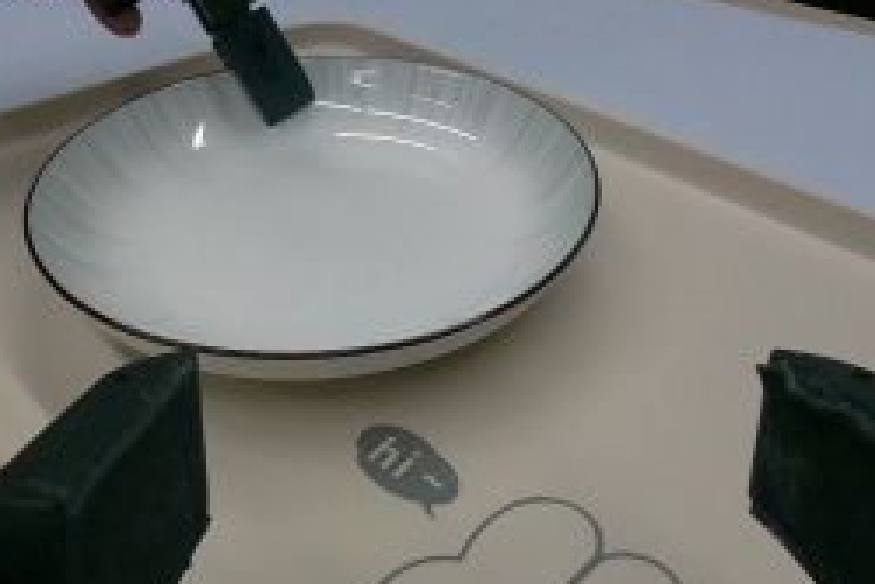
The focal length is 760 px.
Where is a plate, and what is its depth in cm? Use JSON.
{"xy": [316, 250], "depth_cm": 26.9}
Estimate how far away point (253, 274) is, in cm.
25.9
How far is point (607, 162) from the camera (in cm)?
31.1
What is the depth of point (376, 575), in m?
0.17
